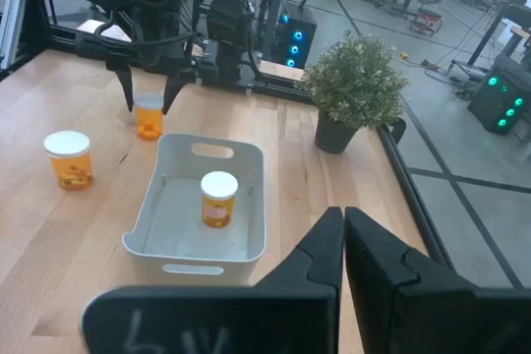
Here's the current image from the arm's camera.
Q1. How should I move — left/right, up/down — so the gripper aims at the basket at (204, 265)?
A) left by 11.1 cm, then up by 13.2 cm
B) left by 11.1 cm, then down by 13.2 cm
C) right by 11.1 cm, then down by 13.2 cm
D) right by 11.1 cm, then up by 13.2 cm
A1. B) left by 11.1 cm, then down by 13.2 cm

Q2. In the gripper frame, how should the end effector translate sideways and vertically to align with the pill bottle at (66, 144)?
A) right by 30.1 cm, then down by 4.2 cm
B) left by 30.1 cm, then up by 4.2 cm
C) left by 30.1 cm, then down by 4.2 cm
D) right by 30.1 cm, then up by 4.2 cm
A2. C) left by 30.1 cm, then down by 4.2 cm

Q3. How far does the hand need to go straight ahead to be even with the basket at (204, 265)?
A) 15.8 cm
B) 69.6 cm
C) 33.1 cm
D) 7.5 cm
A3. A) 15.8 cm

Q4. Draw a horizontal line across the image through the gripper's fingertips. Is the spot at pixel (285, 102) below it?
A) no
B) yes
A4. A) no

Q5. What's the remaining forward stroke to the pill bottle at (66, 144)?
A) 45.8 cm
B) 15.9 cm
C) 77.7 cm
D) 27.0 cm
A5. D) 27.0 cm

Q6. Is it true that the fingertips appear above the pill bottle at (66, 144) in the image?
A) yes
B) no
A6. B) no

